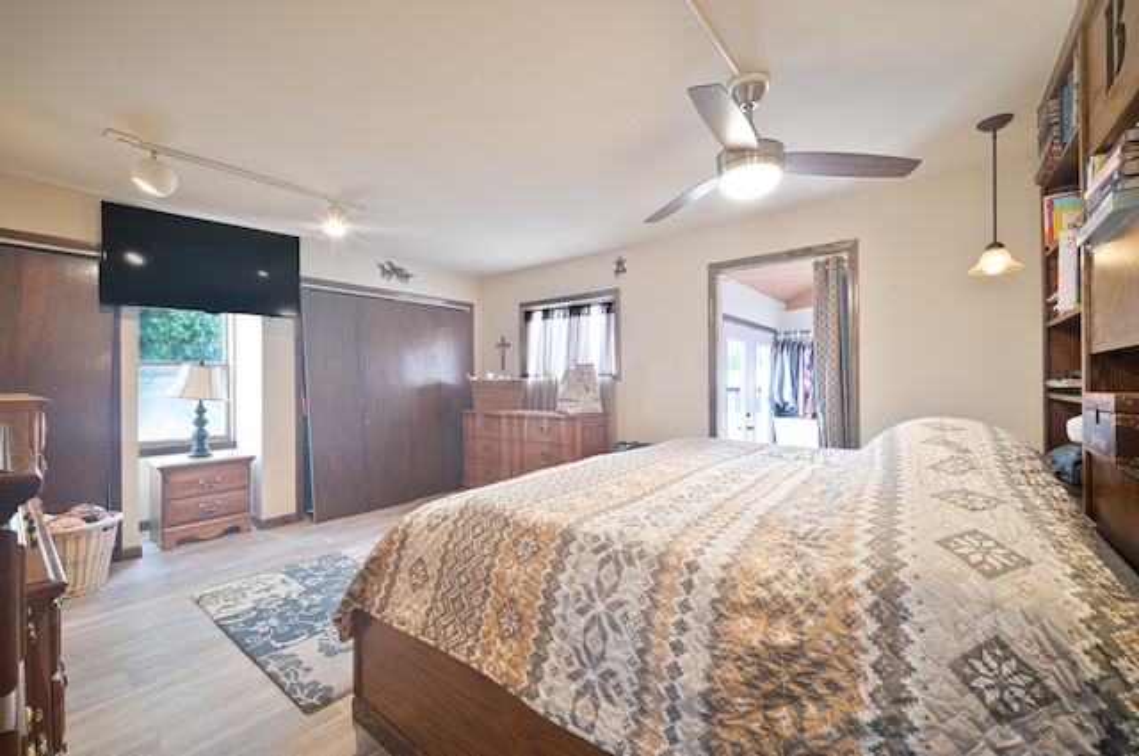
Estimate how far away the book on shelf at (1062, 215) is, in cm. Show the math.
Edge pixels: (1055, 192), (1055, 244)
True size ≈ 20.4 cm
Apparent size = 244 - 192 = 52 px
Focal length ≈ 460 px
Depth = focal length · true size / apparent size = 460 · 20.4 / 52 = 180.5 cm
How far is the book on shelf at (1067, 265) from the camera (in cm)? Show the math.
Edge pixels: (1069, 228), (1067, 313)
True size ≈ 29.5 cm
Apparent size = √((1069 - 1067)² + (313 - 228)²) = 85 px
Depth = focal length · true size / apparent size = 460 · 29.5 / 85 = 159.6 cm
